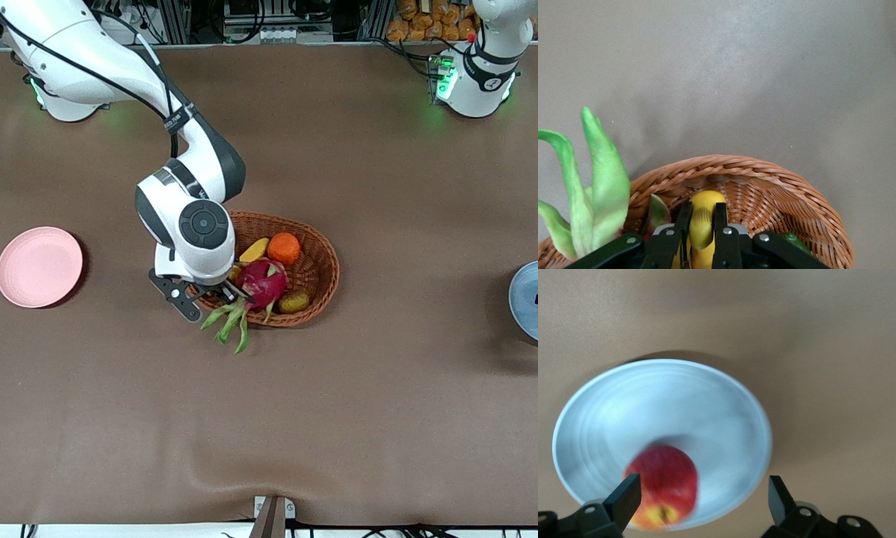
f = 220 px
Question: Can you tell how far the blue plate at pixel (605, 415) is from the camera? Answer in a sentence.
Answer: The distance from the camera to the blue plate at pixel (605, 415) comes out to 0.196 m.

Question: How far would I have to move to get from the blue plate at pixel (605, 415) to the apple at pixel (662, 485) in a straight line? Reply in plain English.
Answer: Straight-line distance, the blue plate at pixel (605, 415) to the apple at pixel (662, 485): 0.083 m.

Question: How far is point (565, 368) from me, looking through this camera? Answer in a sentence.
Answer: In camera coordinates, point (565, 368) has a depth of 0.181 m.

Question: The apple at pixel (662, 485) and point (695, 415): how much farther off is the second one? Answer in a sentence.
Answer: Taking the apple at pixel (662, 485) as the reference, point (695, 415) is farther away by 0.038 m.

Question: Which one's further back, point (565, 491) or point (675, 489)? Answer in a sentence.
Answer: From the camera's viewpoint, the farther of point (565, 491) and point (675, 489) is point (565, 491).

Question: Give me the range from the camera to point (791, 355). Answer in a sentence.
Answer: The estimated depth of point (791, 355) from the camera is 0.211 m.

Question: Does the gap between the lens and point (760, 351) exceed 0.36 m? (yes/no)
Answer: no

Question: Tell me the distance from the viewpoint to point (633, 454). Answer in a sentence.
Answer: Seen from the camera, point (633, 454) lies at a depth of 0.222 m.

